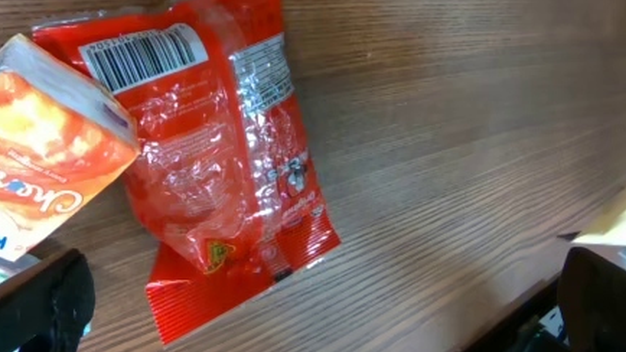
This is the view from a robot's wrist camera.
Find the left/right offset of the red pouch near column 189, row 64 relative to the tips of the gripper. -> 5.5 cm to the left
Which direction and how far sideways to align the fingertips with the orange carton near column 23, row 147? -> 9.8 cm to the left
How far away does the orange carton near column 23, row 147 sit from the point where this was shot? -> 15.1 cm
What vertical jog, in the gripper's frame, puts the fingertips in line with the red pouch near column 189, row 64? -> 0.5 cm up
